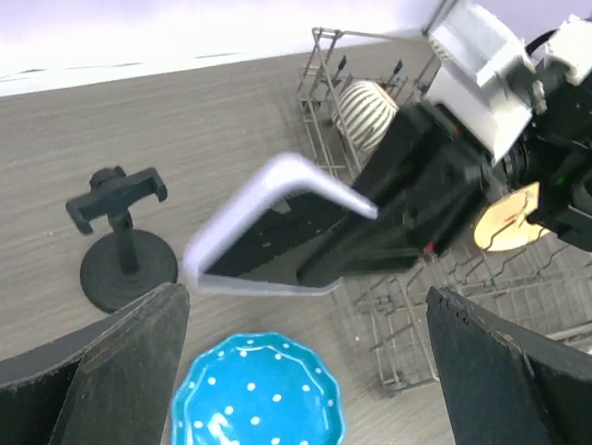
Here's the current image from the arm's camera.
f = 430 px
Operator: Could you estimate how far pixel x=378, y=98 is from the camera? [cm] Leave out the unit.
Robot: 60.8
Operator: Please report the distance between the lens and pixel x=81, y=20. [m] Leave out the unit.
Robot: 0.638
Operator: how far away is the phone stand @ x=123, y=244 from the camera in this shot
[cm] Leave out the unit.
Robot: 45.8
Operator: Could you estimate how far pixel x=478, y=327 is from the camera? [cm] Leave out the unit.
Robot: 10.0
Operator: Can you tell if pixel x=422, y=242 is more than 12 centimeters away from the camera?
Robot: yes
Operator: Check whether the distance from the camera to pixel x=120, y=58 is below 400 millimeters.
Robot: no
